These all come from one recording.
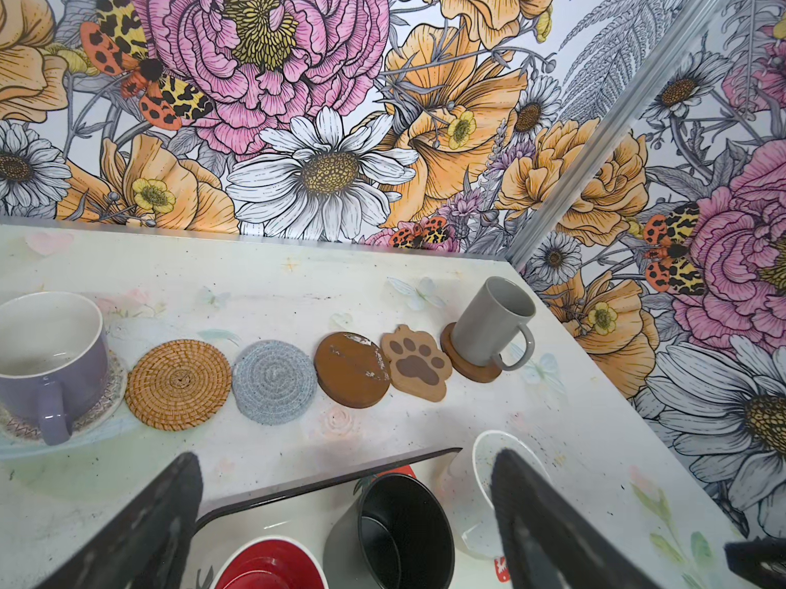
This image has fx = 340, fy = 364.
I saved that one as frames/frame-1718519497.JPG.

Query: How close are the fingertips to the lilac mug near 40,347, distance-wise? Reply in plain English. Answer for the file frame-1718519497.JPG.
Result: 39.3 cm away.
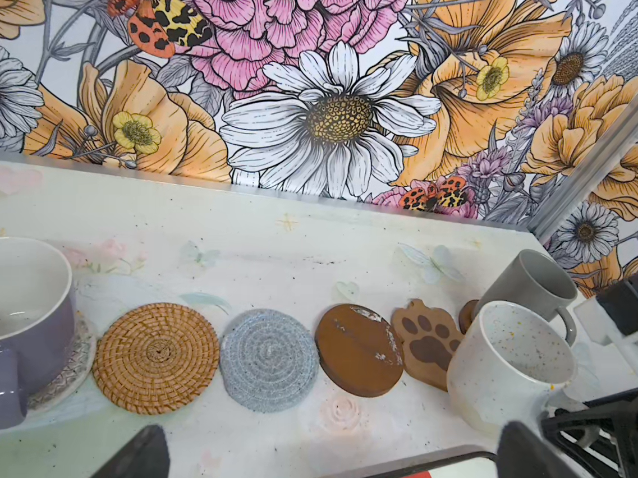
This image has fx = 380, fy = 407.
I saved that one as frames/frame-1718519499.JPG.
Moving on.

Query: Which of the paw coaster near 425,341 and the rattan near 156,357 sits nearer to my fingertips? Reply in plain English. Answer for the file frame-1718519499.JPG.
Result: The rattan is the closer one.
